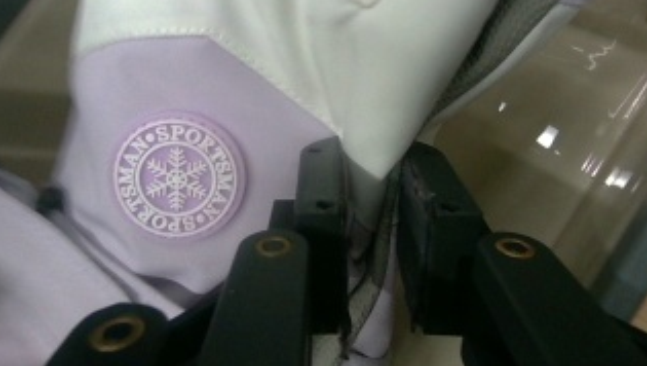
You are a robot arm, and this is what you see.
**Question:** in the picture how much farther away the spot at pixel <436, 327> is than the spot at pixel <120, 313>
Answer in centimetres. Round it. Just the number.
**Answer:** 2

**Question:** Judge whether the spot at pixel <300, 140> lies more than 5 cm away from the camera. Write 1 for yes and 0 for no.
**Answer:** 1

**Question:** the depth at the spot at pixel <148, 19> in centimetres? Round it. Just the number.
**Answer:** 9

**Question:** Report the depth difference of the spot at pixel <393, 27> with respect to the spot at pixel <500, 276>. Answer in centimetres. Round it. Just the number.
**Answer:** 2

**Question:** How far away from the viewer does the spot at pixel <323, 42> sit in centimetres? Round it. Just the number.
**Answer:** 9

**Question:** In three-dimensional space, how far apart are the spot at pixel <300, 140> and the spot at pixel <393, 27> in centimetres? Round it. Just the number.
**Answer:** 3

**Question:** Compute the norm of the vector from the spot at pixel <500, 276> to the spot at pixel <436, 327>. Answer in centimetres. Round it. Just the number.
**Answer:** 2

